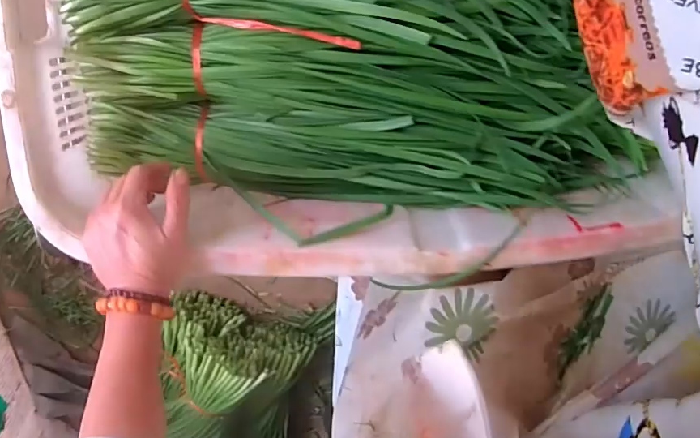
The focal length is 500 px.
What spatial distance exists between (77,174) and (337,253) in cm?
24.2

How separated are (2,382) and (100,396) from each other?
0.77 m

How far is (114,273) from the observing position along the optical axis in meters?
0.34

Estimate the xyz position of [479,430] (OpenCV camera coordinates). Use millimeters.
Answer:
(83, 125, 270)

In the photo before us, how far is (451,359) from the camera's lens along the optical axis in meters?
0.30

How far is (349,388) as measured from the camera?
0.44 meters

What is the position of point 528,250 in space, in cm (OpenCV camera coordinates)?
(13.7, 2.8, 36.1)

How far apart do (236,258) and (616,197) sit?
0.33m

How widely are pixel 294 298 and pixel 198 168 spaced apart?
0.44 metres

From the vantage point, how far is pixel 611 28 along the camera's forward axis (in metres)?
0.17

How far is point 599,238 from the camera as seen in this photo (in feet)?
1.18

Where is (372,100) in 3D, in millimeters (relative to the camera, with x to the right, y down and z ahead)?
(19, -92, 386)

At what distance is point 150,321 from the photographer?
325 mm

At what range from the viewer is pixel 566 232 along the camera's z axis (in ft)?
1.20

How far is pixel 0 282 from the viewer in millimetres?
823

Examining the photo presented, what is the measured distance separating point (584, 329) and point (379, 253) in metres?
0.29

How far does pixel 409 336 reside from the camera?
0.39 m
